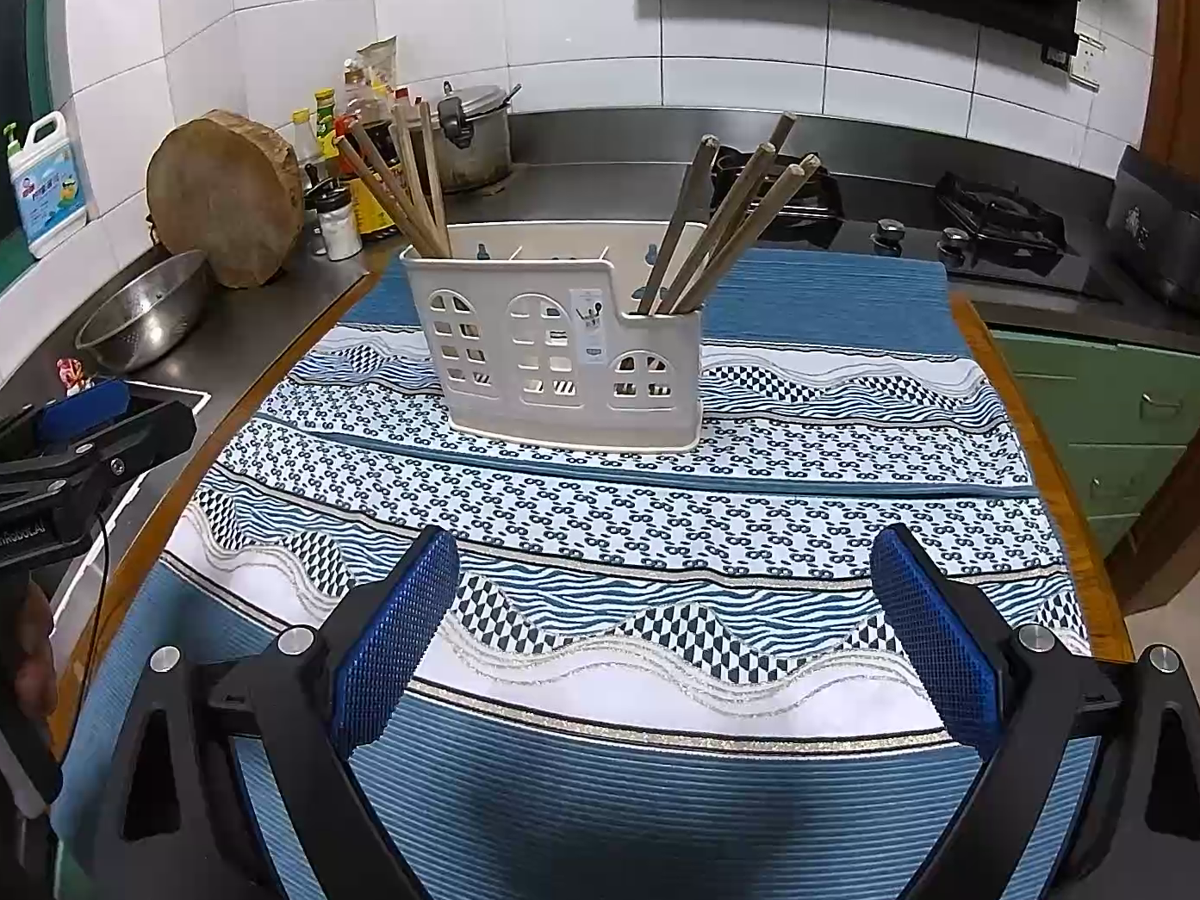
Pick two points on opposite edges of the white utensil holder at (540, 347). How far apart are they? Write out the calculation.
Actual span ≈ 15.5 cm
Opposite edges: (550, 221), (550, 445)
Span in the image = 445 - 221 = 224 px
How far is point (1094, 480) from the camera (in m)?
0.749
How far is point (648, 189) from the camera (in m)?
0.891
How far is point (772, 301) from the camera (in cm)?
51.6
